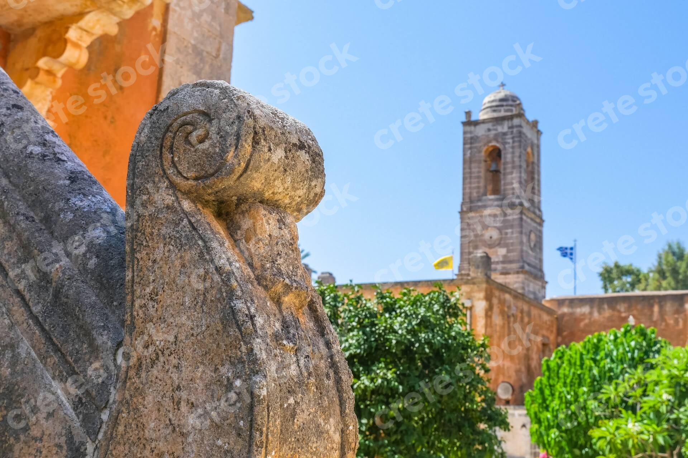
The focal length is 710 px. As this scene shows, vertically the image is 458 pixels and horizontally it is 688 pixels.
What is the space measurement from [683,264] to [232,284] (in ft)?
124

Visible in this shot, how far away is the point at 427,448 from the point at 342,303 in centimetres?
179

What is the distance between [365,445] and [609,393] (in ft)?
8.48

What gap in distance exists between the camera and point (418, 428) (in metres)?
6.47

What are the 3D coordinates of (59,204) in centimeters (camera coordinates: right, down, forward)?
(-74, -6, 184)

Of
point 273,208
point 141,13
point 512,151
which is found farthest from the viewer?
point 512,151

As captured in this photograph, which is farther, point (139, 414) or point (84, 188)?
point (84, 188)

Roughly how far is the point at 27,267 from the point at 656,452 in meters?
5.99

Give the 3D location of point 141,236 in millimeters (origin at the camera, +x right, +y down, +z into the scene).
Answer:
(-463, 18, 1631)

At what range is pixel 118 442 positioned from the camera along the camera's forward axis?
1.51 meters

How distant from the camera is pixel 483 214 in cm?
2767

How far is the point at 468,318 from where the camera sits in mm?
12625

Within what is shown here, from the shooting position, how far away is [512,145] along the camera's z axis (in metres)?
27.4

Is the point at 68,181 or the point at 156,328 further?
the point at 68,181

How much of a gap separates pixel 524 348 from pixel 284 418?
13.7 meters

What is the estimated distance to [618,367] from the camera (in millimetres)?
7746

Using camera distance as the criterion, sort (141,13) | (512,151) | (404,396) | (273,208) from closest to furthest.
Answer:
(273,208)
(141,13)
(404,396)
(512,151)

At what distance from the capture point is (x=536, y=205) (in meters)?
29.0

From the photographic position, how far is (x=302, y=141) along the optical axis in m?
1.74

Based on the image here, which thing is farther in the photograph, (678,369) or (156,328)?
(678,369)

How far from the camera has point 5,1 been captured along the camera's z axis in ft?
14.7

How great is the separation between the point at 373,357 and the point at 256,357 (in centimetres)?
556

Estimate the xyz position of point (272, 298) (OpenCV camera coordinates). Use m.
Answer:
(-0.16, 0.16, 1.62)
